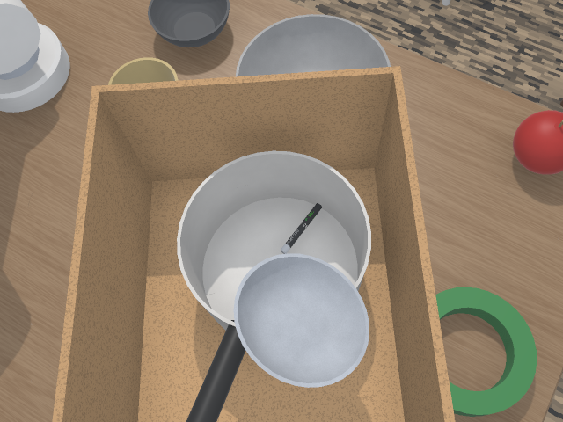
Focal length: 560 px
How far does the camera sit from the bowl @ (188,20)?
Options: 0.338 metres | 0.713 metres

0.713 metres

Estimate the camera's range to the pot @ (257,229).
Options: 1.075 metres | 0.589 metres | 1.962 metres

0.589 metres

Report the depth value at point (91,192).
Options: 0.155 metres | 0.311 metres | 0.440 metres | 0.220 metres

0.440 metres

Estimate the camera's range to point (237,385).
Options: 0.530 metres | 0.282 metres

0.530 metres

How far would I have to move to get from the bowl @ (188,20) to the pot @ (257,229) in a straight line?
Options: 0.943 metres | 0.536 metres | 1.658 metres | 0.305 metres

0.305 metres

